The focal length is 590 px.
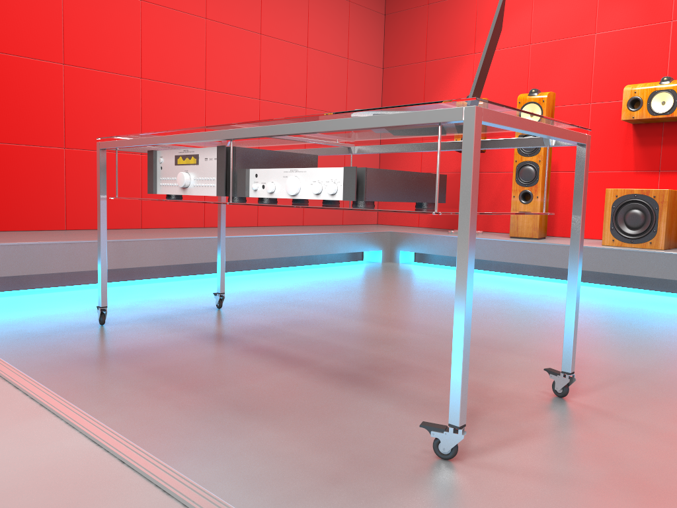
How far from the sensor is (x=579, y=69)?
4.37 meters

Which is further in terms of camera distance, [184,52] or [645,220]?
[184,52]

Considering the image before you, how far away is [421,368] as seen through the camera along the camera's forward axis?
1.76m

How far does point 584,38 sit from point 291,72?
89.0 inches

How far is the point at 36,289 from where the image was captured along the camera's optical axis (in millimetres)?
2935

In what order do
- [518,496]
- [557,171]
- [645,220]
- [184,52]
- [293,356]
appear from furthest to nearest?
[557,171]
[184,52]
[645,220]
[293,356]
[518,496]

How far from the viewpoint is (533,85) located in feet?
15.1

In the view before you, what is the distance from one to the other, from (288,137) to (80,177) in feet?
7.91

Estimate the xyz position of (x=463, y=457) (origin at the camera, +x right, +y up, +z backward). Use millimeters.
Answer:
(247, -401, -1157)

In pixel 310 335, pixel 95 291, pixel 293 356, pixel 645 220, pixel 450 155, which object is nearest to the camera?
pixel 293 356

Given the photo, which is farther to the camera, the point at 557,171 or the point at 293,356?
the point at 557,171

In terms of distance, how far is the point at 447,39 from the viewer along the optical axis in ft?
16.9

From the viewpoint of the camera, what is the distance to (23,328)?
2110 mm

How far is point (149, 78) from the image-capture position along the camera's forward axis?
393cm

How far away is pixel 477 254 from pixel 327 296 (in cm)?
157

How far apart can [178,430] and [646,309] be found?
8.11ft

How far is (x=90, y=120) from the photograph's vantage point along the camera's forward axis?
12.0 ft

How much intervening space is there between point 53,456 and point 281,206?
3.14 ft

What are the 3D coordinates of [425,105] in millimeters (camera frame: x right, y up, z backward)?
(169, 288, -1137)

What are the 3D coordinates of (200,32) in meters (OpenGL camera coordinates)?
(-0.98, 1.58, -4.18)

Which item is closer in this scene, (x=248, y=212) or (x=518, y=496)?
(x=518, y=496)

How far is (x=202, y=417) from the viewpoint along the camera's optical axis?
4.33ft

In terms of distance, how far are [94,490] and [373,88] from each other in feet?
17.8
